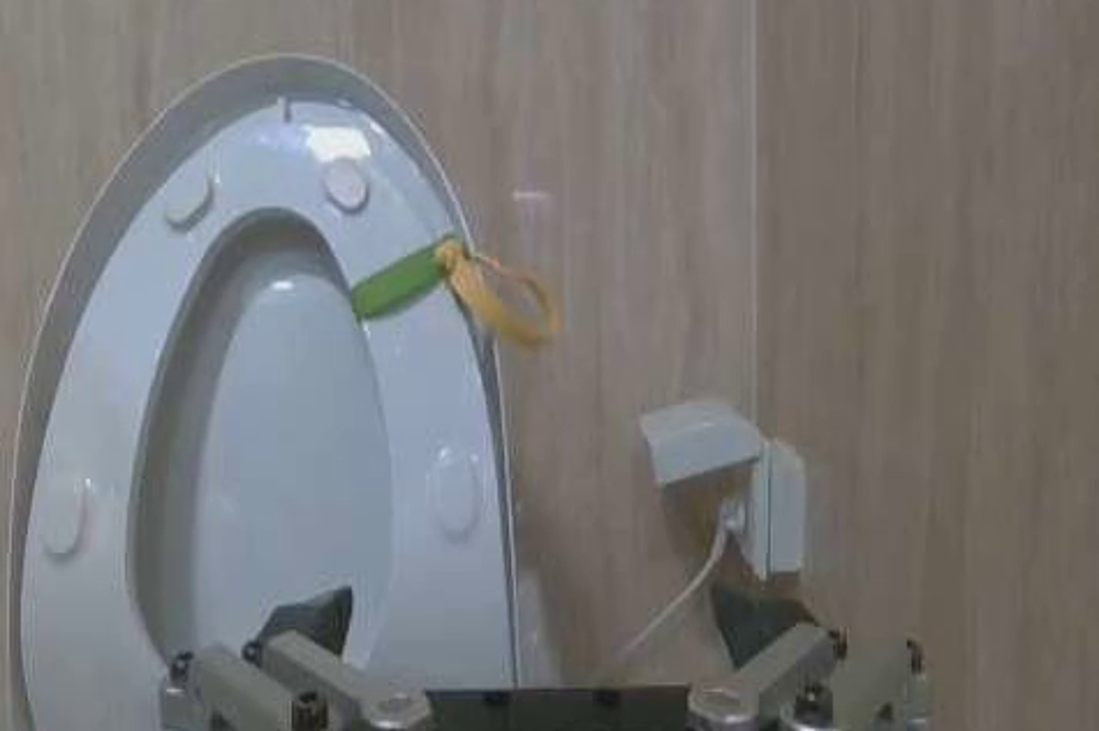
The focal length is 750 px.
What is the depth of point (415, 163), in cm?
63.5
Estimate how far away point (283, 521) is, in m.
0.638
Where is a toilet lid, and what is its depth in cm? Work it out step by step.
Pixel: (260, 436)
Opposite edges: (19, 439), (502, 423)
Size in pixels = √((502 − 19)² + (439 − 423)²) = 483 px
True size ≈ 38.9 cm
Depth = focal length × true size / size in pixels = 750 × 38.9 / 483 = 60.4 cm
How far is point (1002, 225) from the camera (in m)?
0.458
